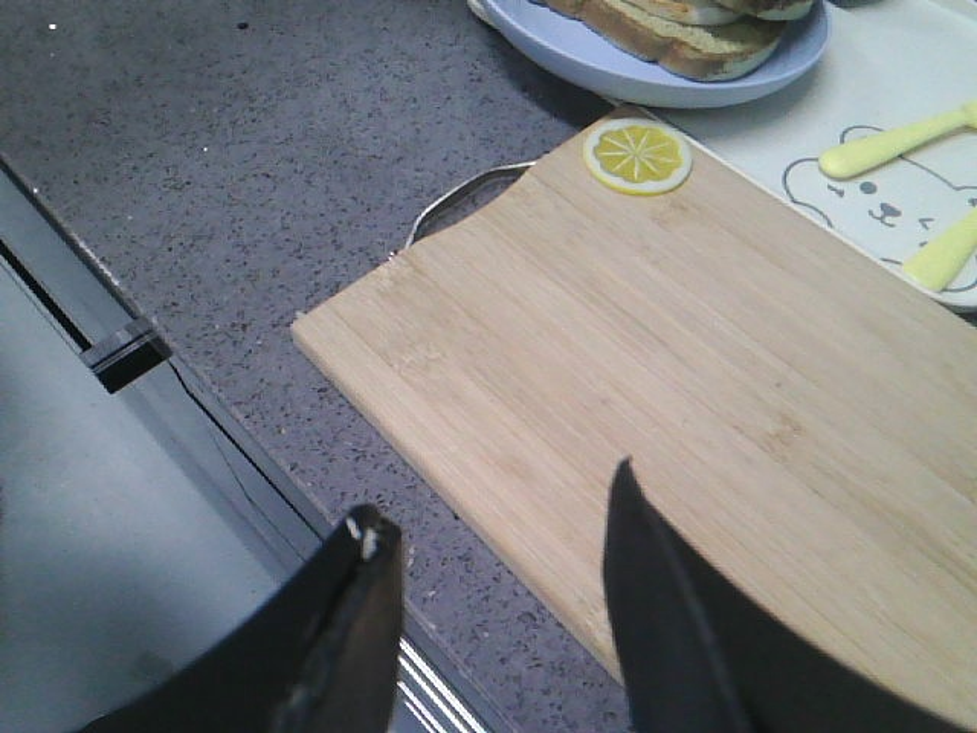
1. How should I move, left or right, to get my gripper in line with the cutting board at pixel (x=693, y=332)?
Right.
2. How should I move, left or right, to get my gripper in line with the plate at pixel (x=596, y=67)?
Right.
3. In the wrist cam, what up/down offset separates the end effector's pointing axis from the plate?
Up by 70 mm.
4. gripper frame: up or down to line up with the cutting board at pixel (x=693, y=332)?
Down.
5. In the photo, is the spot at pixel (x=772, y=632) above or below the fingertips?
Below.
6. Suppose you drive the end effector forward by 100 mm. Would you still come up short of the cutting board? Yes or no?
Yes.
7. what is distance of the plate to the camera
Roughly 400 mm.
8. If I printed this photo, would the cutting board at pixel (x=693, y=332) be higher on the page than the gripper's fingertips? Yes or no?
Yes.
